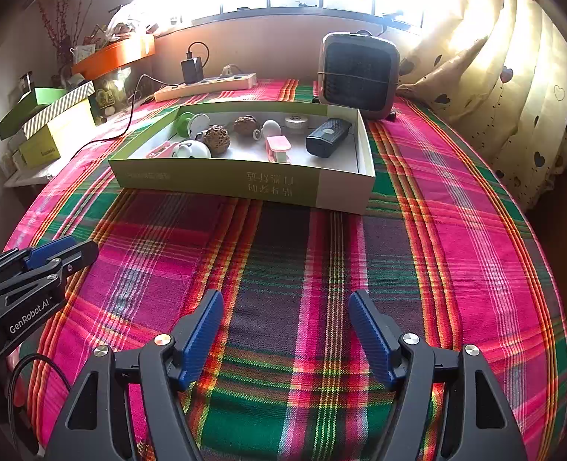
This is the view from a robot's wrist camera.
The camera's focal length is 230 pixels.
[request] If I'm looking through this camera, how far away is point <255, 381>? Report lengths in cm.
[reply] Somewhere near 9.3 cm.
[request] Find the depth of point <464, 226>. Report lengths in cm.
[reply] It's 15.9 cm away.
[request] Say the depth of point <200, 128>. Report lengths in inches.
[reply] It's 9.0 in away.
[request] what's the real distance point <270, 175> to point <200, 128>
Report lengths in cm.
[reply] About 13.7 cm apart.
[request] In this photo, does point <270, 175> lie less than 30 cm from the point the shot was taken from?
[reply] yes
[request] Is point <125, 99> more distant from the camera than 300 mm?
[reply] yes
